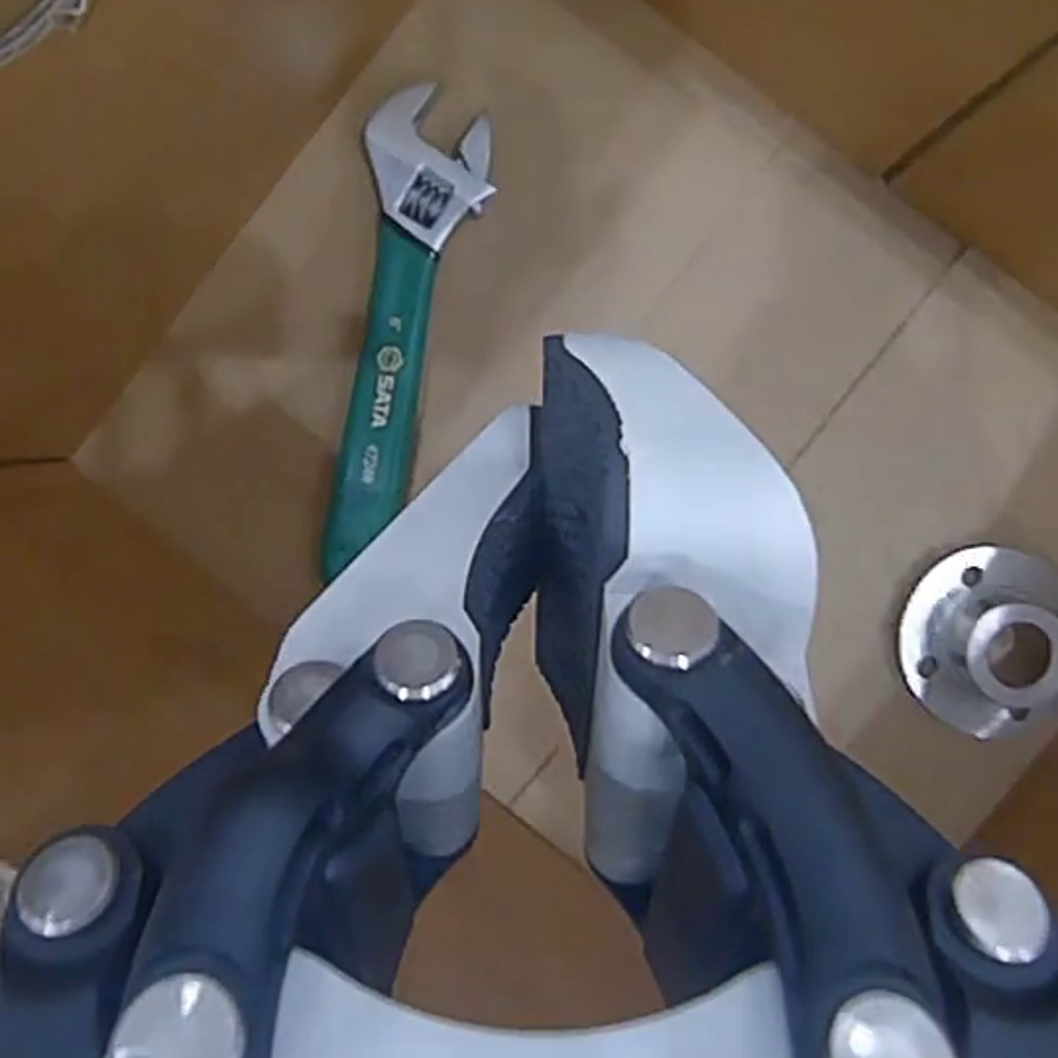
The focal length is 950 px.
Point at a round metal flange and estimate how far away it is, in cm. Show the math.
Location: (996, 622)
Opposite edges: (994, 545), (994, 736)
Apparent span = 736 - 545 = 191 px
Real span ≈ 5.6 cm
Distance from the camera = focal length * real span / apparent span = 950 * 5.6 / 191 = 27.9 cm
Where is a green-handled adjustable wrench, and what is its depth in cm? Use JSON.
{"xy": [427, 189], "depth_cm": 28.0}
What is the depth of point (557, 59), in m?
0.287
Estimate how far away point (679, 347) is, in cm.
28.6
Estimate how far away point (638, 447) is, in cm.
10.4
